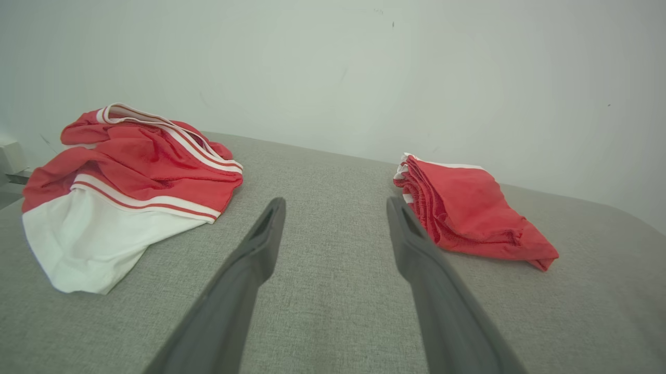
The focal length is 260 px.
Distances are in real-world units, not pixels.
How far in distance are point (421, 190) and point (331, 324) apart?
0.188m

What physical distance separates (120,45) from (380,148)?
662 mm

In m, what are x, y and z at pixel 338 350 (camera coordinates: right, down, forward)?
(0.003, 0.113, 0.184)

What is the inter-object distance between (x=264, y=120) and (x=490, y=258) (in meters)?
0.562

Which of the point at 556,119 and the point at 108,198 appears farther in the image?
the point at 556,119

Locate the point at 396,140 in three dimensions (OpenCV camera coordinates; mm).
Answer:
(159, -148, 647)

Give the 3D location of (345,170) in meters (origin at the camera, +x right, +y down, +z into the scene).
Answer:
(0.018, -0.046, 0.418)

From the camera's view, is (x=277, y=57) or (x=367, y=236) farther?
(x=277, y=57)

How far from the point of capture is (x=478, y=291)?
24.3 centimetres

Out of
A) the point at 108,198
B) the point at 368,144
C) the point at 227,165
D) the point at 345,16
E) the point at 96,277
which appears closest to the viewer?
the point at 96,277

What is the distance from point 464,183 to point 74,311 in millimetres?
404

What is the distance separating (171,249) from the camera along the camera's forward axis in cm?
22.5

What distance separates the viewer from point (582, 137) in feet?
2.045

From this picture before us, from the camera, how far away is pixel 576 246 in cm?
34.0

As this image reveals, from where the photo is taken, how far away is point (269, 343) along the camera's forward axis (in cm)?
18.0

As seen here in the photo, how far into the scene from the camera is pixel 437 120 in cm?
61.9

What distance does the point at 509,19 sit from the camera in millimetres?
509

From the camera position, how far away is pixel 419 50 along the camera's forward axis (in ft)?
1.789

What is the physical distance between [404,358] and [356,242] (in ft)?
0.377

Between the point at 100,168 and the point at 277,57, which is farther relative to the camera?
the point at 277,57

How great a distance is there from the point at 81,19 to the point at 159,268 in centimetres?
70.7

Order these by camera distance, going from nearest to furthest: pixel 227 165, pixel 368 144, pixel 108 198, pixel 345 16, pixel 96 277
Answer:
pixel 96 277
pixel 108 198
pixel 227 165
pixel 345 16
pixel 368 144

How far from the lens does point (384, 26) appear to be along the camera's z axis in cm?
52.6
